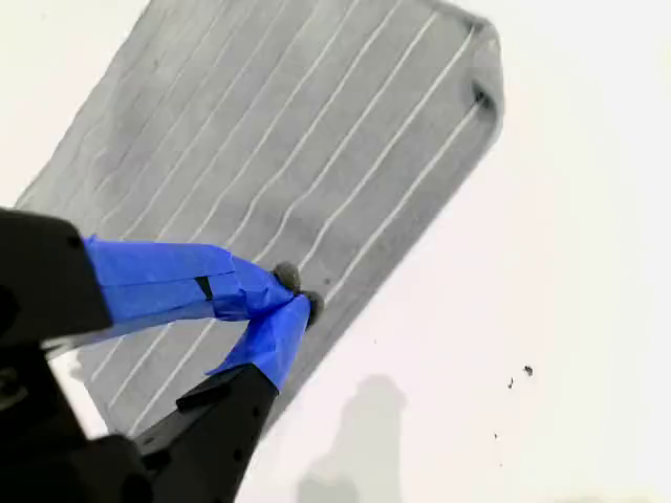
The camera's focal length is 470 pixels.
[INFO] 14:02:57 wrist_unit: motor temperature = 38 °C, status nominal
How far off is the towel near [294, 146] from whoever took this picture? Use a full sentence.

The camera depth at the towel near [294, 146] is 0.252 meters.

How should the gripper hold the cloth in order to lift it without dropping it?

Pinch it firmly near an edge

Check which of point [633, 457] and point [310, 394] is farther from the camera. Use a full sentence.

Comparing how far point [633, 457] and point [310, 394] are from the camera, the farther is point [310, 394].

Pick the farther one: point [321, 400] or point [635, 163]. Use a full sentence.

Comparing point [321, 400] with point [635, 163], the object at greater depth is point [321, 400].

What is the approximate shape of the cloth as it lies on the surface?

Roughly rectangular

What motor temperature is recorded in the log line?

38 °C

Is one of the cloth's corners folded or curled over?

Yes, the corner at the upper right is curled over.

